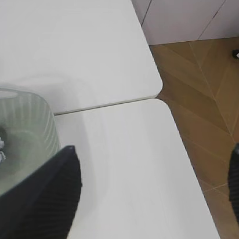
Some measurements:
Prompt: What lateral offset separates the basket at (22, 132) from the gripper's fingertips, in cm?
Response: left 19.0

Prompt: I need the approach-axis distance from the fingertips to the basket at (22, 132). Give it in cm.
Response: 26.9

